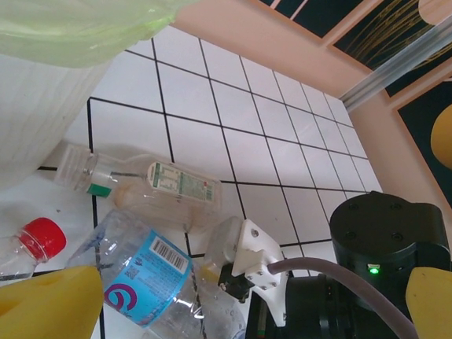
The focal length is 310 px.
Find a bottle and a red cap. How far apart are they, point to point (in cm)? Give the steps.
Bottle: at (154, 285), depth ≈ 24.7 cm
Red cap: at (42, 237), depth ≈ 23.2 cm
Offset across the image ≈ 9.0 cm
Depth offset = 24.7 - 23.2 = 1.5 cm
Distance = sqrt(offset across the image^2 + depth offset^2) = sqrt(9.0^2 + 1.5^2) = 9.1 cm
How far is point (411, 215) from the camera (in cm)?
19.6
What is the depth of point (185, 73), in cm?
50.3
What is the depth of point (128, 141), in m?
0.38
